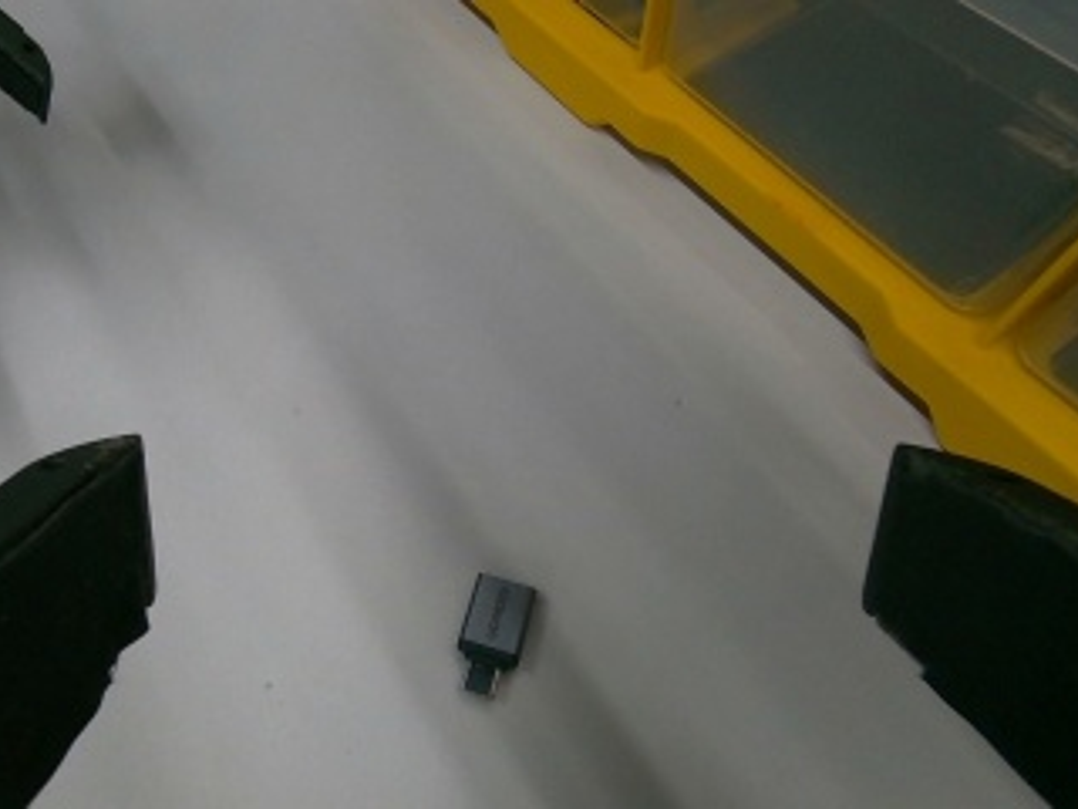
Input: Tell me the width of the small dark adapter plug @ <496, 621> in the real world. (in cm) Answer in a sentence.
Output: Width-wise, the small dark adapter plug @ <496, 621> comes in at 1.5 centimeters.
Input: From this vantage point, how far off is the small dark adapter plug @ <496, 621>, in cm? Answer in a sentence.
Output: The estimated depth of the small dark adapter plug @ <496, 621> from the camera is 16.9 centimeters.
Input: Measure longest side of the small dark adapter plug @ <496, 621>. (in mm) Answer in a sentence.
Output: The actual length of the small dark adapter plug @ <496, 621> is close to 26 millimeters.
